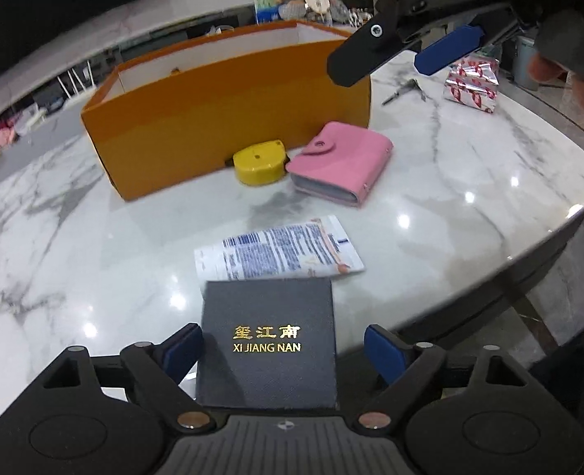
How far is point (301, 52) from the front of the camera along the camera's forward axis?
0.810 ft

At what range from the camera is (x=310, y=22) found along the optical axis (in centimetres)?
35.4

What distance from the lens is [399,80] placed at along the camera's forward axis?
456 millimetres

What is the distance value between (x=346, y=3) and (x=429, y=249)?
186.1cm

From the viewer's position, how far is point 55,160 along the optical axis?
428 millimetres

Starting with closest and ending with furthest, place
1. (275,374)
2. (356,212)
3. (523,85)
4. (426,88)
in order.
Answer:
(275,374) → (356,212) → (426,88) → (523,85)

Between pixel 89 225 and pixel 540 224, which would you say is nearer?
pixel 540 224

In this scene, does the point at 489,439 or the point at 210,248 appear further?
the point at 210,248

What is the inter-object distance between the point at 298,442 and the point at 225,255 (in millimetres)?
152

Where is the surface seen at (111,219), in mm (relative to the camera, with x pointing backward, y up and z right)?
(-277, 21, -184)

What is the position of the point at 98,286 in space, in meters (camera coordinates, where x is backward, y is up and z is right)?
(-0.219, -0.038, -0.162)

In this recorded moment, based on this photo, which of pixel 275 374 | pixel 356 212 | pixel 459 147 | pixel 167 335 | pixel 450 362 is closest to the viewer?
pixel 450 362

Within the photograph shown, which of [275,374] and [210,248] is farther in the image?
[210,248]

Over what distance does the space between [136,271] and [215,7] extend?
161.7cm

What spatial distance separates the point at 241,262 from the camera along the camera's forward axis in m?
0.192

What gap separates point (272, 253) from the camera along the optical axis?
0.200 metres

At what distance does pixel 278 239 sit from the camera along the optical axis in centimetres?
20.9

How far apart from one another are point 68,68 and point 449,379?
1.854 meters

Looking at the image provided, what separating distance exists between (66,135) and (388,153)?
60.89 inches

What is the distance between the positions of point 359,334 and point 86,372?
147mm

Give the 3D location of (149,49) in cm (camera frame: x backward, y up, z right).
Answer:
(-130.5, 102.7, -74.8)

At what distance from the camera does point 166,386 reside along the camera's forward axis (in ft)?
0.227

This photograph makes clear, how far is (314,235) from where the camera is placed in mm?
219
